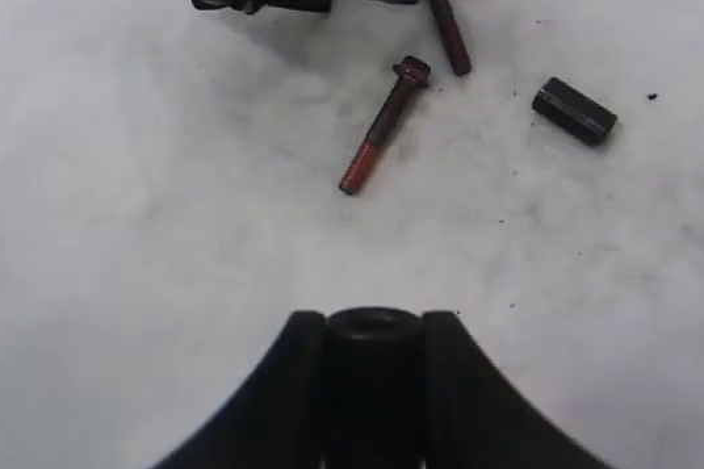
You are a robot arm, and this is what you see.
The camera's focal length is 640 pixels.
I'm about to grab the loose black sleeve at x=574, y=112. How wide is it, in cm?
1.7 centimeters

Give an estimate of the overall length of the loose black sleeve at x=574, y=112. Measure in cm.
3.6 centimeters

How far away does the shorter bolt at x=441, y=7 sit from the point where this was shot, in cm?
31.9 centimeters

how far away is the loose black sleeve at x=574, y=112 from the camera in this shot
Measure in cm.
28.5 centimeters

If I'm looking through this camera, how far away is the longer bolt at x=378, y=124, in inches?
12.2 inches

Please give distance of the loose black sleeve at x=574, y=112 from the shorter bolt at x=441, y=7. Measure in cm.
8.6 centimeters

